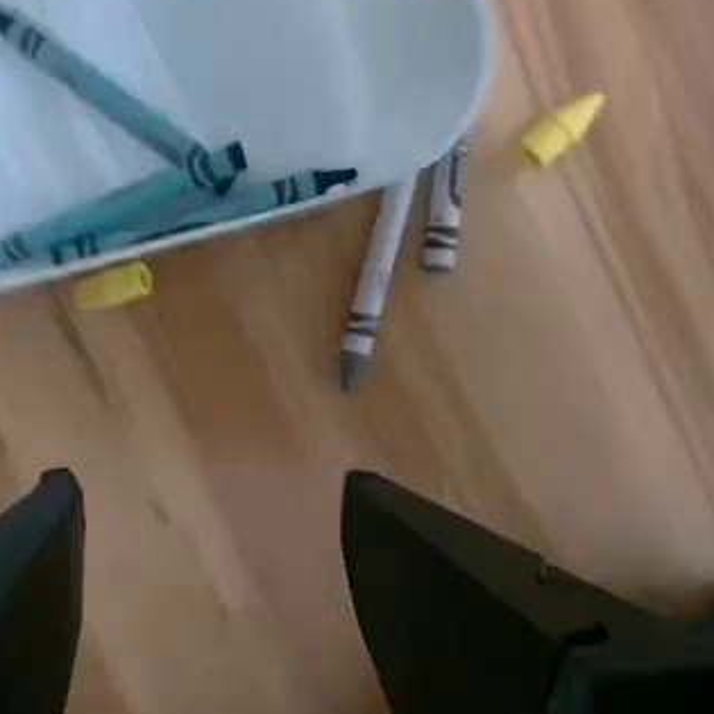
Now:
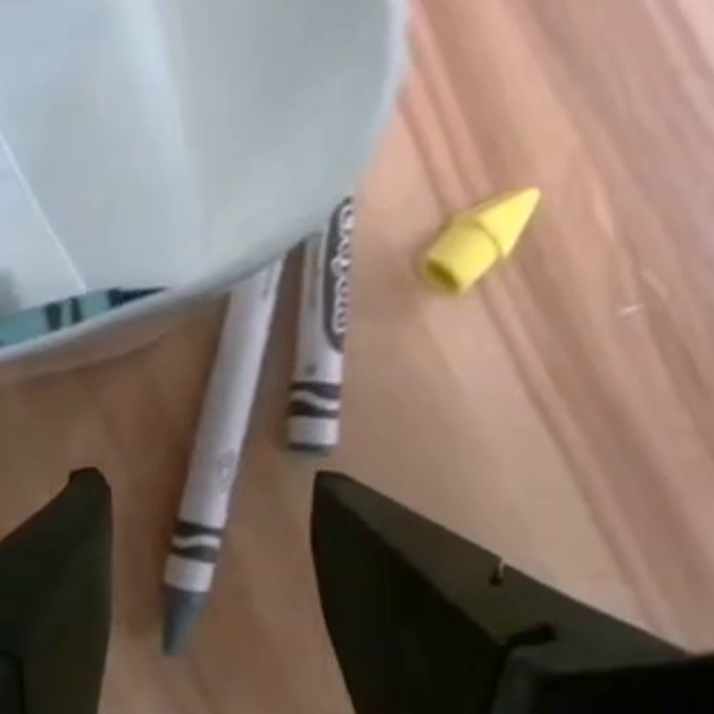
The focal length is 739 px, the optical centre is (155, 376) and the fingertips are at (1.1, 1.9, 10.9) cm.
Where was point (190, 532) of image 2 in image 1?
[359, 319]
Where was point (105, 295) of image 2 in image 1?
[311, 176]
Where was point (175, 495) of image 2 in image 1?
[350, 297]
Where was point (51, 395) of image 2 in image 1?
[272, 239]
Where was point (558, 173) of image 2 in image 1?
[622, 76]
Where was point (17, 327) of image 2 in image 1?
[257, 197]
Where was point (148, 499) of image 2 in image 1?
[333, 302]
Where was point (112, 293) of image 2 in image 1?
[315, 174]
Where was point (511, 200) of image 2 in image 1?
[582, 103]
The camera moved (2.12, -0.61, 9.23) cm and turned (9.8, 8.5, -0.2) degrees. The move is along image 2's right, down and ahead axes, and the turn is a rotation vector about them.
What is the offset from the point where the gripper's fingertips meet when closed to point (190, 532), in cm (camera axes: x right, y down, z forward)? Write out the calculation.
Match in image 1: (359, 319)
Lens distortion: small
With the camera's turn undone = (359, 319) rotated by (-9.8, -8.5, 0.2) degrees = (245, 446)
Disparity in y = 446 - 532 = -86 px
Pixels from centre = 446 - 376 = 70 px
Depth = (focal length * move down - pixels from centre * move ahead) / disparity = (739 * (-0.61) - 70 * 9.23) / (-86) = (-450.79 - 646.1) / (-86) = -1096.89 / (-86) = 12.8 cm
Right of the camera = (x - centre x) * depth / focal length = (190 - 155) * 12.8 / 739 = 0.6 cm
Down from the camera = (y - centre y) * depth / focal length = (532 - 376) * 12.8 / 739 = 2.7 cm
From the fingertips = (right, down, depth) - fingertips = (0.6, 2.7, 12.8) - (1.1, 1.9, 10.9) = (-0.5, 0.8, 1.9) cm
If I closed now, would that point be between the fingertips? maybe
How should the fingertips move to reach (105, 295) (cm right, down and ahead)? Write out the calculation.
Match in image 1: (311, 176)
Lens distortion: small
With the camera's turn undone = (311, 176) rotated by (-9.8, -8.5, 0.2) degrees = (196, 310)
Disparity in x = 196 - 105 = 91 px
Pixels from centre = 196 - 155 = 41 px
Depth = (focal length * move right - pixels from centre * move ahead) / disparity = (739 * 2.12 - 41 * 9.23) / 91 = (1566.68 - 378.43) / 91 = 1188.25 / 91 = 13.1 cm
Right of the camera = (x - centre x) * depth / focal length = (105 - 155) * 13.1 / 739 = -0.9 cm
Down from the camera = (y - centre y) * depth / focal length = (295 - 376) * 13.1 / 739 = -1.4 cm
From the fingertips = (right, down, depth) - fingertips = (-0.9, -1.4, 13.1) - (1.1, 1.9, 10.9) = (-2.0, -3.3, 2.2) cm
If I closed now, would that point be between the fingertips? no
